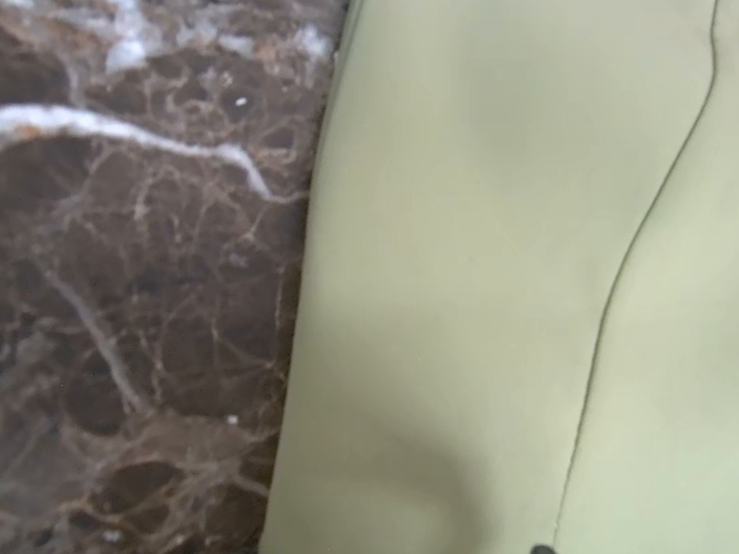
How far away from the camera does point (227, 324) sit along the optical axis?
0.342 feet

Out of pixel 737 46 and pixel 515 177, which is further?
pixel 737 46

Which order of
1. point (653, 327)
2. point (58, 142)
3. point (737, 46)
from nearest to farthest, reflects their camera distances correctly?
point (58, 142) → point (653, 327) → point (737, 46)

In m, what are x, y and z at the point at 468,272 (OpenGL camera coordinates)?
(0.026, 0.001, -0.119)

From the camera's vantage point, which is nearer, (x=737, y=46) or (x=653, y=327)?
(x=653, y=327)

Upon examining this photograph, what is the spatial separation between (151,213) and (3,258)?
28 mm

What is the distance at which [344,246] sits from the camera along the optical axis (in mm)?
114

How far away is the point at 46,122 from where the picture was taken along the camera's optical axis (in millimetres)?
100

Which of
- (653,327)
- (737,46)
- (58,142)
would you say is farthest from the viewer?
(737,46)

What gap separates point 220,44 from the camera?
4.54 inches

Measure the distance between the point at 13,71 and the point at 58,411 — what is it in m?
0.065

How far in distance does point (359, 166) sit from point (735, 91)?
0.130m

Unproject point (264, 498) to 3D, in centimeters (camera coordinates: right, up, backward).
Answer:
(-2.3, -4.6, -10.0)

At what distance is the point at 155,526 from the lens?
92mm

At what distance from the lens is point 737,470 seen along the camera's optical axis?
4.86 inches

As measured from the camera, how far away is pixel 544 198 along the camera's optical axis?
0.408ft

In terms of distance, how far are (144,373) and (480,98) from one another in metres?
0.104

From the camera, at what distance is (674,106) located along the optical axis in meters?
0.141

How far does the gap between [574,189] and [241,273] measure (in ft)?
0.296

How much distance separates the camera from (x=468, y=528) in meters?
0.111

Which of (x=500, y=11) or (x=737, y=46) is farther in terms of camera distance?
(x=737, y=46)

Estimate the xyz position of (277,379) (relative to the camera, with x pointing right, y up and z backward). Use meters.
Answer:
(-0.021, -0.022, -0.105)
